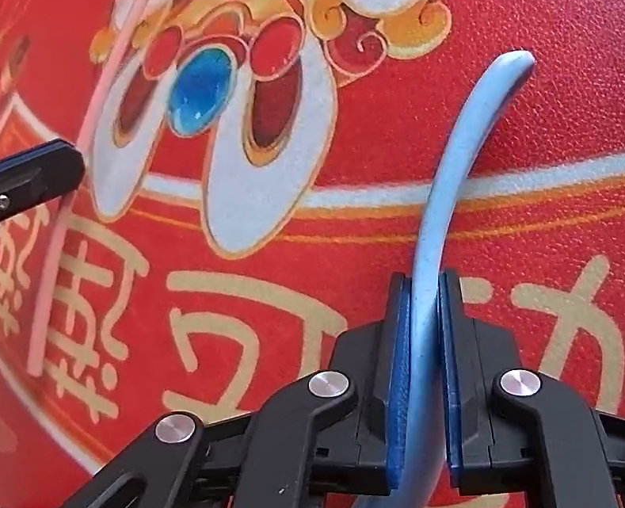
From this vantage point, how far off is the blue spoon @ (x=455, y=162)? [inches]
4.7

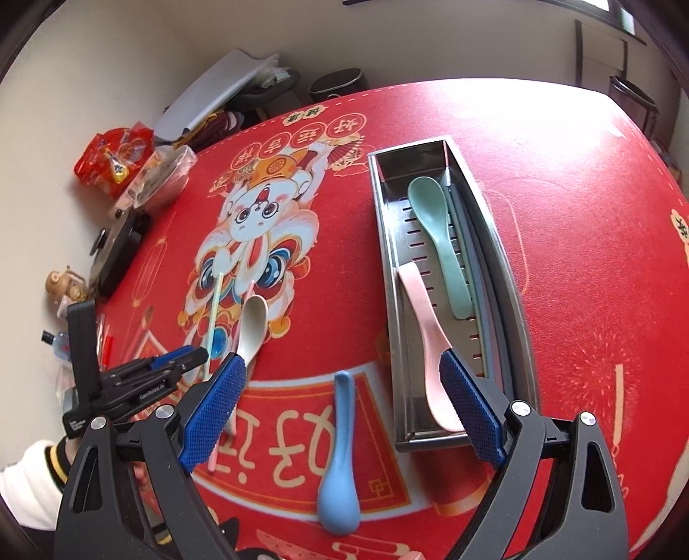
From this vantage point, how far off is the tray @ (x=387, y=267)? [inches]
7.9

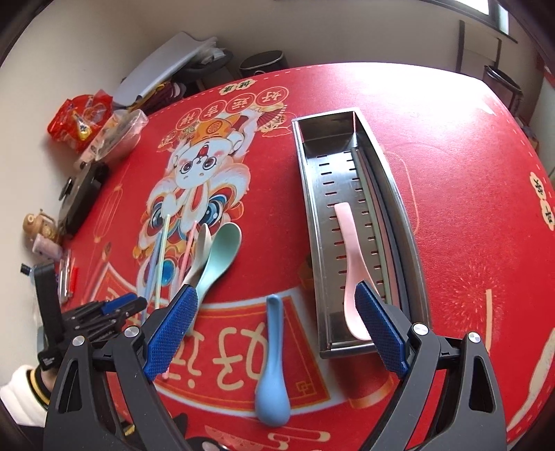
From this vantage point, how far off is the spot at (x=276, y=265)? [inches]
9.1

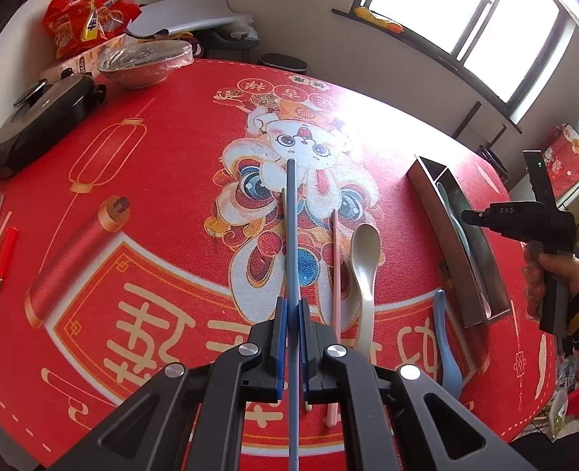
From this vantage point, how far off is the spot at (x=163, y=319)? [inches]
6.7

